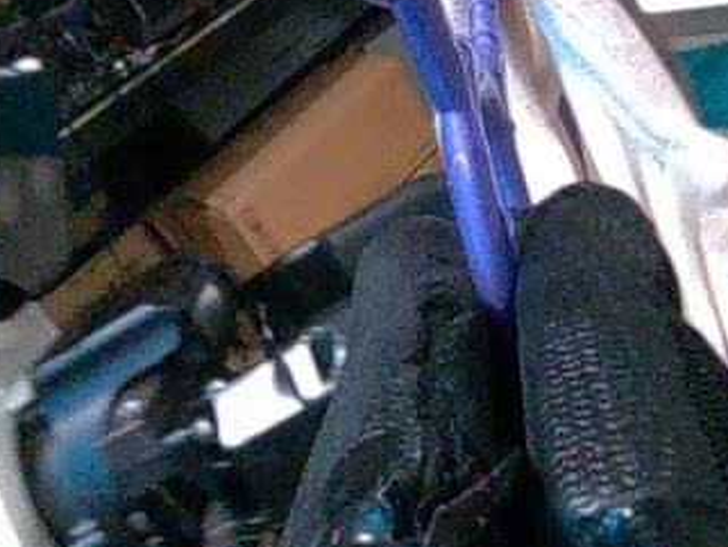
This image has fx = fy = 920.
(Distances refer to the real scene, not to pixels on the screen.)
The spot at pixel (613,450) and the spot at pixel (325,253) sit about one hundred twenty-five millimetres from each other.
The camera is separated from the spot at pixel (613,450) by sixty millimetres.
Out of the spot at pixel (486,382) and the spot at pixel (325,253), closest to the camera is the spot at pixel (486,382).
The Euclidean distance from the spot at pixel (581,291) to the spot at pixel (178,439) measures one hundred millimetres.
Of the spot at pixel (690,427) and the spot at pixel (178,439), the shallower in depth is the spot at pixel (690,427).
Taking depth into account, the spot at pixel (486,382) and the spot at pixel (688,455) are sixteen millimetres apart.
